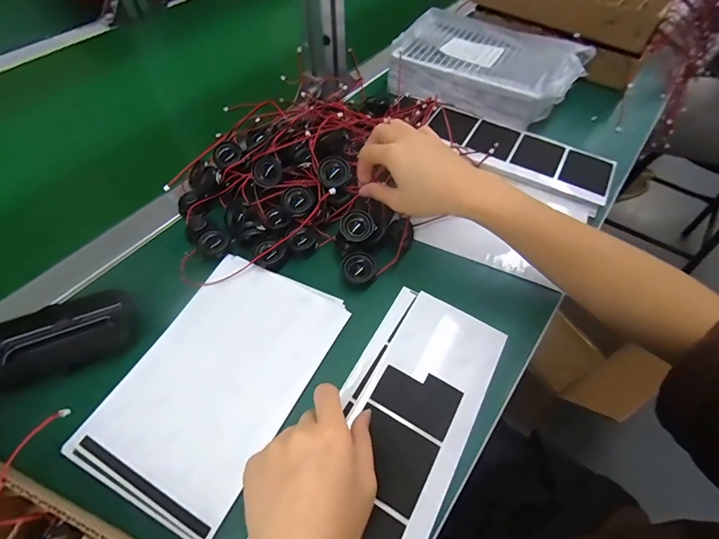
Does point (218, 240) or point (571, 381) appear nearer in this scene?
point (218, 240)

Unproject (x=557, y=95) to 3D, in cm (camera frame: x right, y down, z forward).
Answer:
(21.6, -19.0, 40.6)

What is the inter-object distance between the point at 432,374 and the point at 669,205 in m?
1.488

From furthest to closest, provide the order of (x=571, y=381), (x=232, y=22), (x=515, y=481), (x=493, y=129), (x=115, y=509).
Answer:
(x=232, y=22) → (x=571, y=381) → (x=493, y=129) → (x=515, y=481) → (x=115, y=509)

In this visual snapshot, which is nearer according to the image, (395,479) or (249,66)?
(395,479)

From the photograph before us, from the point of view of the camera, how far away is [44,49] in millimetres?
633

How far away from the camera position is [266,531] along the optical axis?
185 mm

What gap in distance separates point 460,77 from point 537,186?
0.162m

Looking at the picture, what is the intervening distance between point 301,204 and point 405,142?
11.5 centimetres

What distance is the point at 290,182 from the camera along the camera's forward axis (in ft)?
1.238

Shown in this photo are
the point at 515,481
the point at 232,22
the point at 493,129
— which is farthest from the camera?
the point at 232,22

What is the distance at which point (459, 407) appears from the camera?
0.914ft

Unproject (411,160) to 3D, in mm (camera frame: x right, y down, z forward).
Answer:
(42, -89, 304)

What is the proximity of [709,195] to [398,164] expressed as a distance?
141.7cm

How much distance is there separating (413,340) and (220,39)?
829mm

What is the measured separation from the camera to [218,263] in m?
0.350

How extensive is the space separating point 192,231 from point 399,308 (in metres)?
0.211

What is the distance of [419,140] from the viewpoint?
1.023 feet

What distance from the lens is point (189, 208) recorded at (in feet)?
1.222

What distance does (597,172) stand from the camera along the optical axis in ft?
1.415

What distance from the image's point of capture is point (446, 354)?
30.1cm

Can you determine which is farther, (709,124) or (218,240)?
(709,124)

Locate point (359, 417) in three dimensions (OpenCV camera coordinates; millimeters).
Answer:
(0, 102, 258)
